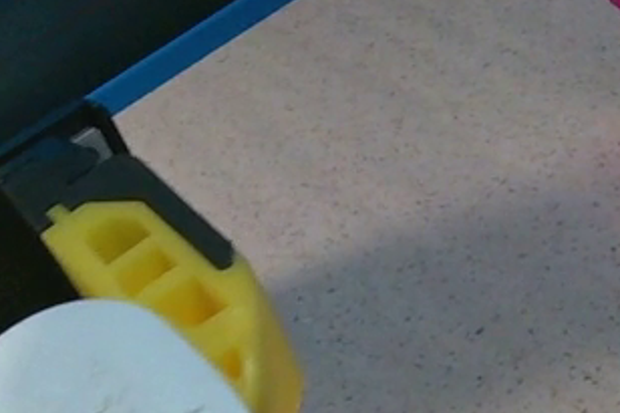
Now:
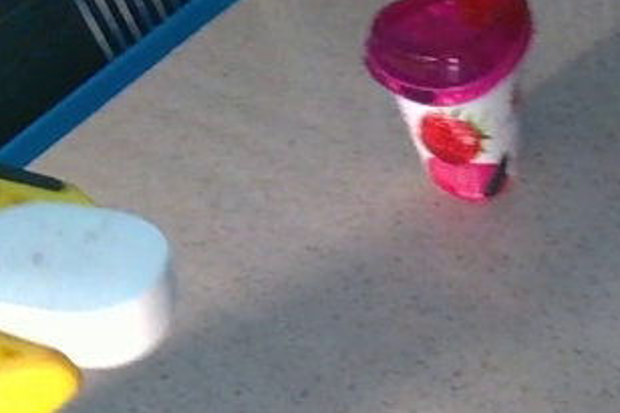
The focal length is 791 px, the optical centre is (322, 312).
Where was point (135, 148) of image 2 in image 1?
[318, 51]
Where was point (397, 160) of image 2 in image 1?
[604, 98]
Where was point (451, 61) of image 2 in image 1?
out of view
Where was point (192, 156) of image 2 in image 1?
[377, 66]
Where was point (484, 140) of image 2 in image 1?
out of view
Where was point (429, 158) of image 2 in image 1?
out of view
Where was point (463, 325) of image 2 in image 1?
out of view
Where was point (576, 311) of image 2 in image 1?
out of view
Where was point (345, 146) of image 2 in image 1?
[547, 75]
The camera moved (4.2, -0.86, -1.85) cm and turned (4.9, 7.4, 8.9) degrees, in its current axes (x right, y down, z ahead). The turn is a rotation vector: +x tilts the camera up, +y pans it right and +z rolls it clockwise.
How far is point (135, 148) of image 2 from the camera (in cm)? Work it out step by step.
Match in image 1: (318, 51)
Lens distortion: small
Corrected for the turn = (318, 51) rotated by (-4.9, -7.4, -8.9) degrees = (182, 133)
Parallax in x = 182 - 135 = 47 px
Pixels from centre = 182 - 322 = -140 px
Depth = (focal length · move right - pixels from centre · move ahead) / parallax = (791 · 4.2 - (-140) · (-1.85)) / 47 = (3322.2 - 259) / 47 = 3063.2 / 47 = 65.2 cm
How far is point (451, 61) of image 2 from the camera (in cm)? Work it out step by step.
Match in image 1: out of view, so can't triangulate
Depth by eye ≈ 41.9 cm
